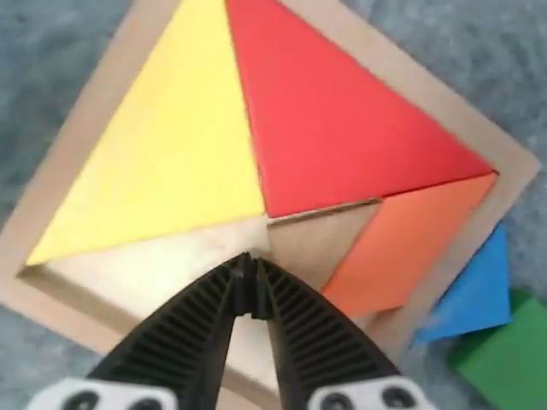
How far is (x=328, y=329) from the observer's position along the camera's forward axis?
9.3cm

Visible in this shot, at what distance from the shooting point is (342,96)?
105 millimetres

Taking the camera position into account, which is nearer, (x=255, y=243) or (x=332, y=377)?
(x=332, y=377)

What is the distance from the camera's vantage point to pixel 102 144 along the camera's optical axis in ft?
0.34

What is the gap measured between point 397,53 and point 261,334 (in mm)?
94

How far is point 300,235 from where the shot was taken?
11.2 cm

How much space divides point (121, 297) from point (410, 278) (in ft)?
0.29

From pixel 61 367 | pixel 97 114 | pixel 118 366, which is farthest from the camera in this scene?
pixel 61 367

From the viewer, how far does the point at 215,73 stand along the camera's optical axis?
10.1 cm

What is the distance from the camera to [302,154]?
10.7cm

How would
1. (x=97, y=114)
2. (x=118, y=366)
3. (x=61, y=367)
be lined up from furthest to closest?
(x=61, y=367) > (x=97, y=114) > (x=118, y=366)

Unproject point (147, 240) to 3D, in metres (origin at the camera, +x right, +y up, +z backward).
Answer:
(-0.040, -0.011, -0.115)

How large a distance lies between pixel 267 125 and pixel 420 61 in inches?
2.02

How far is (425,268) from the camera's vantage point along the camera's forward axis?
119 mm

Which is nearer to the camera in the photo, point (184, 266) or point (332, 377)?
point (332, 377)

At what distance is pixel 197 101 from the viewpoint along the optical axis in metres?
0.10

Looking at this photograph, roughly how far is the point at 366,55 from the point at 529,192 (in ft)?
0.24

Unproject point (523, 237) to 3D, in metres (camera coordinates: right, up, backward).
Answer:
(0.081, -0.011, -0.130)

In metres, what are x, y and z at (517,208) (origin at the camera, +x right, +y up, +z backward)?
(0.078, -0.001, -0.128)

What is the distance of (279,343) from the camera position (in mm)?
94

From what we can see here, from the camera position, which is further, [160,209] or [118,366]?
[160,209]

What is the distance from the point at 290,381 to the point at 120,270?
0.206 ft
